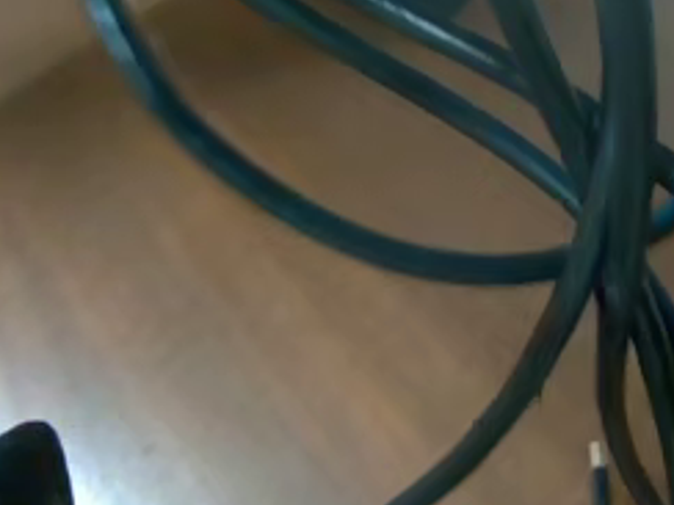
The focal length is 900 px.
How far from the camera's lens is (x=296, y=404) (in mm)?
560

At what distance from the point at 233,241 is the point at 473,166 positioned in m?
0.186

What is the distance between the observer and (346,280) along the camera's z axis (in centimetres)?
61.0

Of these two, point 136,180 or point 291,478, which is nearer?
point 291,478

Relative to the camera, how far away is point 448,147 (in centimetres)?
65.8

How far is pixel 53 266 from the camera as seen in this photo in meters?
0.743

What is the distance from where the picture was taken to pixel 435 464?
0.494 meters

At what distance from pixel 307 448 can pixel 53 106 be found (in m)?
0.528

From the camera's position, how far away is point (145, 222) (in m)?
0.737

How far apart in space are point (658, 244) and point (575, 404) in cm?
11.6

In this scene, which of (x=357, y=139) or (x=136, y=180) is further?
(x=136, y=180)

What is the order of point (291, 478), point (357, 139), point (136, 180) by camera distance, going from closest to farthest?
point (291, 478)
point (357, 139)
point (136, 180)

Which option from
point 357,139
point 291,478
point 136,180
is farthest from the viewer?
point 136,180

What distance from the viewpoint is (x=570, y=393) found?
19.21 inches

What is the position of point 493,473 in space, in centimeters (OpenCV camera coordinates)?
(8.3, 11.6, 47.7)

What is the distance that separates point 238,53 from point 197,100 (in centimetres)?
6.8

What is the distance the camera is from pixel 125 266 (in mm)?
709

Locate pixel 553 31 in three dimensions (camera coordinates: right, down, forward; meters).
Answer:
(0.176, -0.179, 0.700)

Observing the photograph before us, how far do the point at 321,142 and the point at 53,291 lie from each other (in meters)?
0.231

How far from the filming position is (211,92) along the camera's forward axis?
2.716 feet

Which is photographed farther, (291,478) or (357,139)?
(357,139)

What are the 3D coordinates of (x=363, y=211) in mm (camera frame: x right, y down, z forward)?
(20, -30, 647)

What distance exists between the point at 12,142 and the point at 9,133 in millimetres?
15
